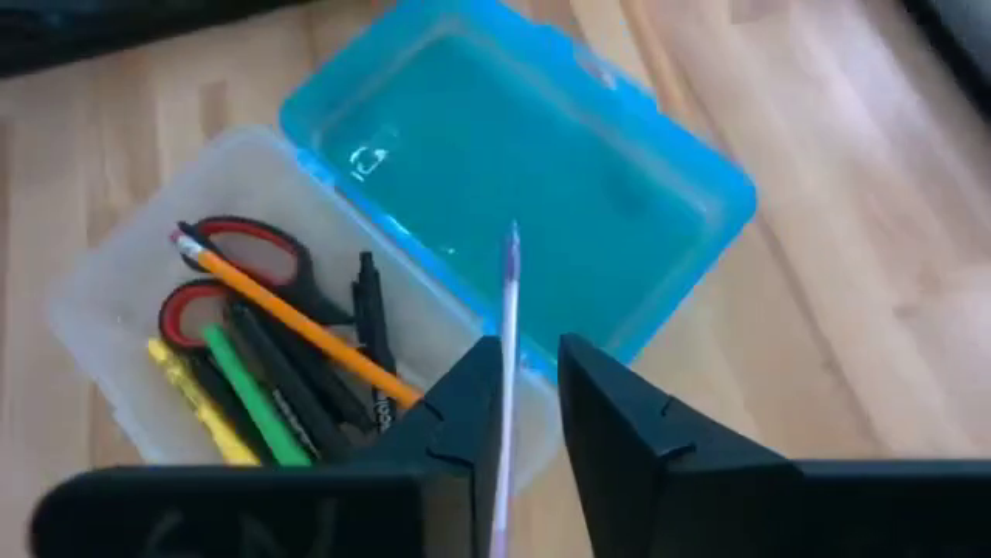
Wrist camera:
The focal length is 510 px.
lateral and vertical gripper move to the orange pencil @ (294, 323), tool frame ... 10.3 cm to the left, then 4.6 cm down
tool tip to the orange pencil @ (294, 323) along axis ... 11.6 cm
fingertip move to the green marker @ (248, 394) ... 12.3 cm to the left, then 7.5 cm down, then 10.1 cm forward
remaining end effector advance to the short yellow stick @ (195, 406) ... 10.2 cm
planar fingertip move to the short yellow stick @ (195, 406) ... 15.0 cm to the left, then 8.3 cm down
